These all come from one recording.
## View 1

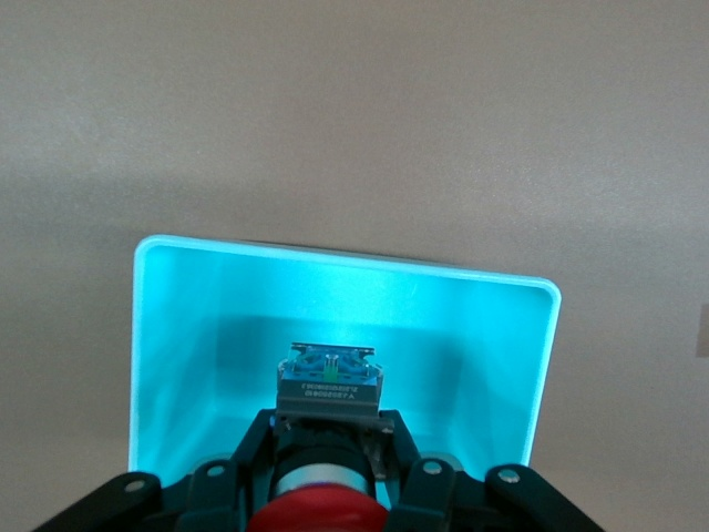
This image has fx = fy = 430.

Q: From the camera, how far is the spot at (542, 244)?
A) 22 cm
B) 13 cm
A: A) 22 cm
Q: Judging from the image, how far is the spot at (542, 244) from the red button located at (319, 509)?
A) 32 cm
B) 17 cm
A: B) 17 cm
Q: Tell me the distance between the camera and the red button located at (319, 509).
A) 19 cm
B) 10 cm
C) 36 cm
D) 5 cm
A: B) 10 cm
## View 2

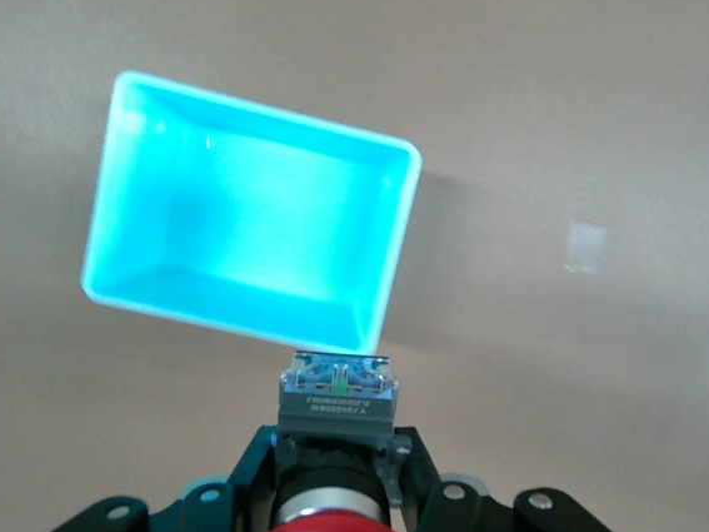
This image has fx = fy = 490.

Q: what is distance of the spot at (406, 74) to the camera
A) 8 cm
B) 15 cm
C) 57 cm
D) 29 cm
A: D) 29 cm
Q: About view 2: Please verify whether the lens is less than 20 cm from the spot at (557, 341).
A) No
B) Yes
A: A) No
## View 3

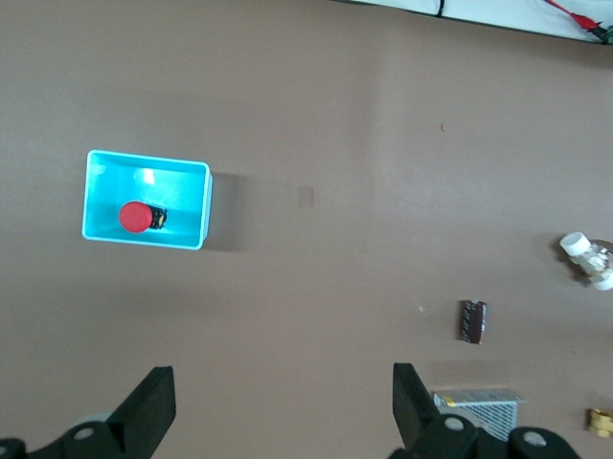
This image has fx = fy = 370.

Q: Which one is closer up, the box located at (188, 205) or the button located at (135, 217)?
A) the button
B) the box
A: A) the button
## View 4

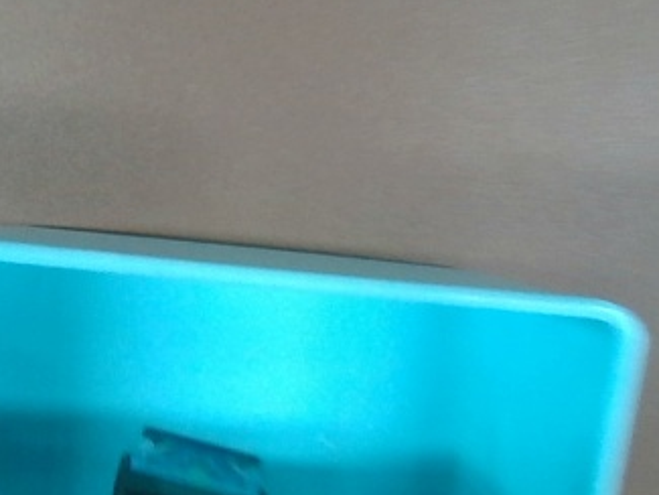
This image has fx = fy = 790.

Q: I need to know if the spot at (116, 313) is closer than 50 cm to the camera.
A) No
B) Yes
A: B) Yes
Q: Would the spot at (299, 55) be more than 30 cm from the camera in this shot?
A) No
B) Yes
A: A) No
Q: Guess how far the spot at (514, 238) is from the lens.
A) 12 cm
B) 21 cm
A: B) 21 cm
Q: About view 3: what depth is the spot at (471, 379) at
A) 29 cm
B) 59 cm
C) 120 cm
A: B) 59 cm
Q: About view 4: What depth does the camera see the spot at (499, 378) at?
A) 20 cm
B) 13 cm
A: A) 20 cm
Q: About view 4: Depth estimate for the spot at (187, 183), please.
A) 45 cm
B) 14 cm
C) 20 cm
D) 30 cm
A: C) 20 cm
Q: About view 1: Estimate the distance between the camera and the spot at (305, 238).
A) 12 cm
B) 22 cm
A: B) 22 cm
